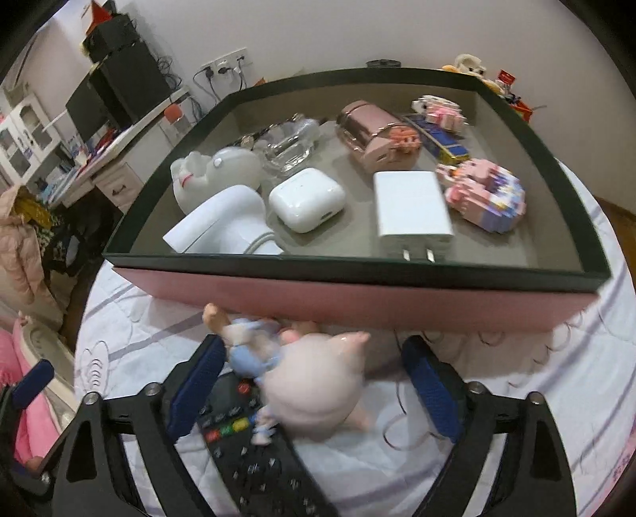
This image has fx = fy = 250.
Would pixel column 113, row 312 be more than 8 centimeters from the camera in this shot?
yes

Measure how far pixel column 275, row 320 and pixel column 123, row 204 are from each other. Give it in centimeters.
113.1 centimeters

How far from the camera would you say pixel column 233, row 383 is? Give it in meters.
0.112 meters

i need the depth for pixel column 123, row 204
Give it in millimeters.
824 millimeters

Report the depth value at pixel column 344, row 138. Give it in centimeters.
16.0 centimeters

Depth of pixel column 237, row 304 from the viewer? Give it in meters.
0.122 meters

